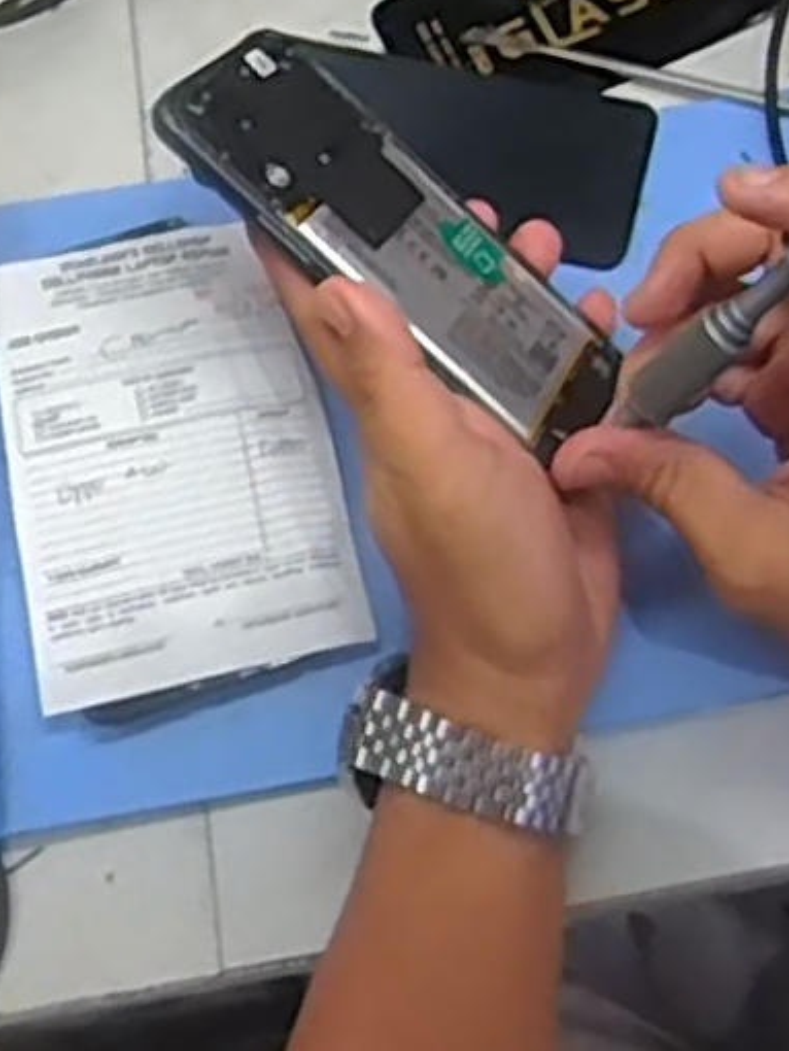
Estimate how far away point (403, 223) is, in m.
0.416
